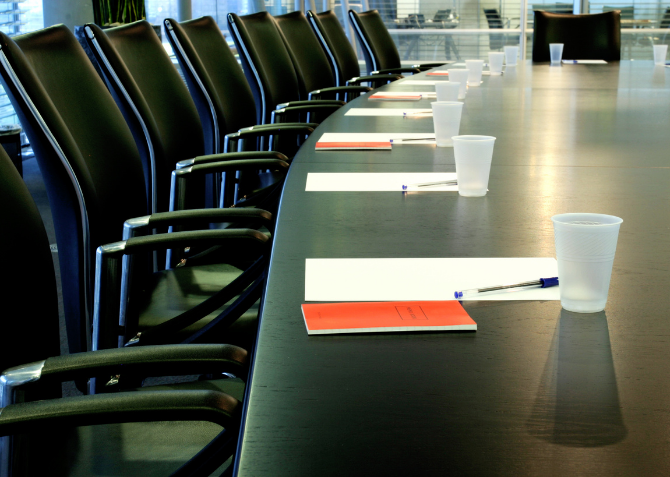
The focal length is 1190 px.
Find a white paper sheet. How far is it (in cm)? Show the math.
Position in the image: (423, 278)
Endpoints: (305, 280), (557, 274)
Apparent size = sqrt((557 - 305)^2 + (280 - 274)^2) = 252 px
Real size: about 29.5 cm
Distance from the camera = focal length * real size / apparent size = 1190 * 29.5 / 252 = 139.3 cm
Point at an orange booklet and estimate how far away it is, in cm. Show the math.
Position in the image: (386, 318)
Endpoints: (304, 316), (470, 318)
Apparent size = sqrt((470 - 304)^2 + (318 - 316)^2) = 166 px
Real size: about 17.5 cm
Distance from the camera = focal length * real size / apparent size = 1190 * 17.5 / 166 = 125.5 cm
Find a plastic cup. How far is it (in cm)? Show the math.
Position in the image: (585, 259)
Endpoints: (583, 312), (587, 214)
Apparent size = sqrt((587 - 583)^2 + (312 - 214)^2) = 98 px
Real size: about 10.3 cm
Distance from the camera = focal length * real size / apparent size = 1190 * 10.3 / 98 = 125.1 cm
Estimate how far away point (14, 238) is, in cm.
150.9
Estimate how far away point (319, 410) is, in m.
1.075
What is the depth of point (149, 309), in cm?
199.0
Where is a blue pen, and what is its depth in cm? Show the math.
Position in the image: (509, 287)
Endpoints: (454, 294), (557, 281)
Apparent size = sqrt((557 - 454)^2 + (294 - 281)^2) = 104 px
Real size: about 11.8 cm
Distance from the camera = focal length * real size / apparent size = 1190 * 11.8 / 104 = 135.0 cm
